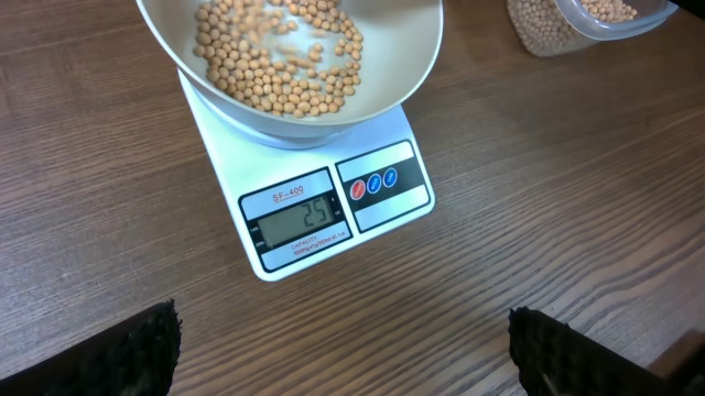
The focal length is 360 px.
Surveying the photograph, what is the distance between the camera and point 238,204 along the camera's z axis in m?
0.24

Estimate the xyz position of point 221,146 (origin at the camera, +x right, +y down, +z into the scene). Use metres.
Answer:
(-0.088, -0.035, 0.238)

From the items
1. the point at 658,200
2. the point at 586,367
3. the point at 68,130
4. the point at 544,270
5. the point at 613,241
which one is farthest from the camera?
the point at 658,200

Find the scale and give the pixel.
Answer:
(329, 209)

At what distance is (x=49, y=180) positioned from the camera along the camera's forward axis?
0.734 ft

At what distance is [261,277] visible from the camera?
238 mm

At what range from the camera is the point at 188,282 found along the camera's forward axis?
0.24m

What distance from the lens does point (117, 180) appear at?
0.773 feet

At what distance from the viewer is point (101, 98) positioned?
0.793 feet

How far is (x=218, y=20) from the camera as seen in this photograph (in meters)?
0.23

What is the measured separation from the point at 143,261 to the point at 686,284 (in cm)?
52.6

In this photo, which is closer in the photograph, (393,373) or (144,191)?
(144,191)

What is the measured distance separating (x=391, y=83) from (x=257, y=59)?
0.289ft

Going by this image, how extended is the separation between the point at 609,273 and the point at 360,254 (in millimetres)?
264

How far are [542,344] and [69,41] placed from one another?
32.1 centimetres

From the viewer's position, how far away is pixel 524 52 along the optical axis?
1.229 feet

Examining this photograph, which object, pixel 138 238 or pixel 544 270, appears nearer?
pixel 138 238

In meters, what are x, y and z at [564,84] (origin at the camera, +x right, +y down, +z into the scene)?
(0.229, -0.125, 0.384)
